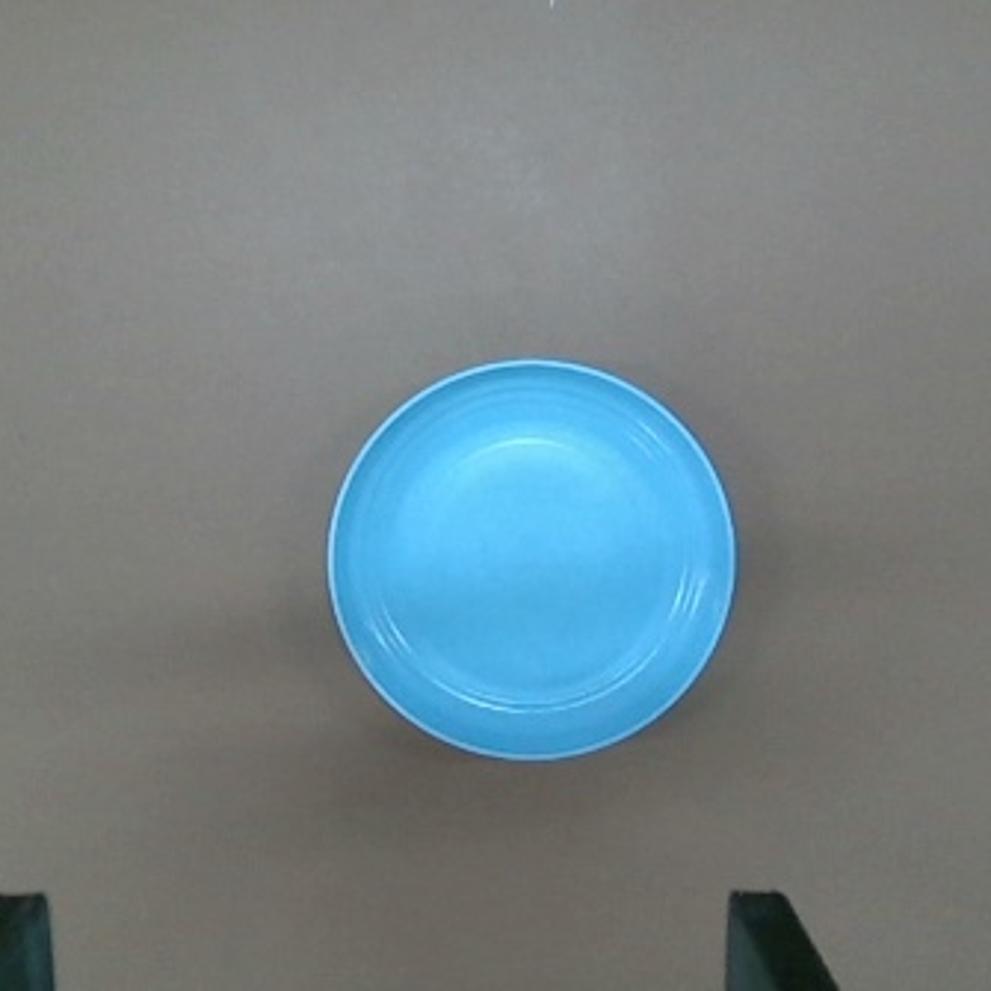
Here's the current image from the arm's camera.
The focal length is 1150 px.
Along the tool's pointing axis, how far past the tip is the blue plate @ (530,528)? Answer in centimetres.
I'd say 41.0 cm.
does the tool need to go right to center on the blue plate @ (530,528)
yes
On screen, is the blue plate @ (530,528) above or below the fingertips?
The blue plate @ (530,528) appears above the fingertips in the frame.
